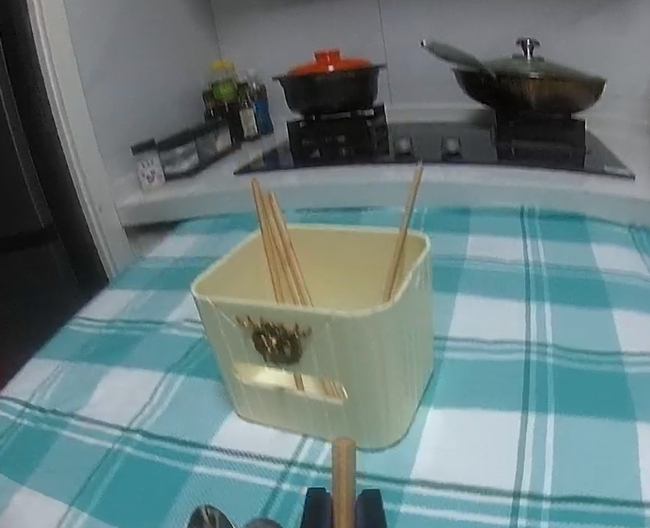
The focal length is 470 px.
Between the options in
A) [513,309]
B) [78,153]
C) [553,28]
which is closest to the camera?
[513,309]

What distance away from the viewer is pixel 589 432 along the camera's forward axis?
0.303 metres

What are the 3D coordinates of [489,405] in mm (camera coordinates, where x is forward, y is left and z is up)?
(351, -135, -111)

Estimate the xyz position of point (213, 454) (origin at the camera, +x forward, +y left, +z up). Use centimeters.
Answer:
(34.9, 9.3, -15.2)

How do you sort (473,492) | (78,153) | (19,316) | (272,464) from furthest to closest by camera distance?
1. (19,316)
2. (78,153)
3. (272,464)
4. (473,492)

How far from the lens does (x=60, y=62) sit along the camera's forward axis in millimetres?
749

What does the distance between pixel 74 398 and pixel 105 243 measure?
1.749 feet

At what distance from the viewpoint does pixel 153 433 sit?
15.02 inches

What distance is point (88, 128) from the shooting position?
2.755ft

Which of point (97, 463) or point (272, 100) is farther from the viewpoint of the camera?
point (272, 100)

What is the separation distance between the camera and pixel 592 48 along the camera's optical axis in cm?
97.5

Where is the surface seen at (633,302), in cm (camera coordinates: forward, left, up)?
(44.6, -34.9, -2.4)

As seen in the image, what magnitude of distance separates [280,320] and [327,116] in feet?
2.604

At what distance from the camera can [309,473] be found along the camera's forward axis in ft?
1.044

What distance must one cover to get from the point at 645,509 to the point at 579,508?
0.053m

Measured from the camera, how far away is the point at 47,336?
45.80 inches

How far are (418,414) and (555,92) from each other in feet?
2.244

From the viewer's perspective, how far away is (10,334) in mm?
1247

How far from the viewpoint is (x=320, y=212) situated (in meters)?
0.787

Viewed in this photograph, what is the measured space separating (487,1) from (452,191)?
0.695 meters

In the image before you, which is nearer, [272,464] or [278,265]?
[272,464]

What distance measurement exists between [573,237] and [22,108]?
1.032 meters

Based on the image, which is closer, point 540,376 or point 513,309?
point 540,376
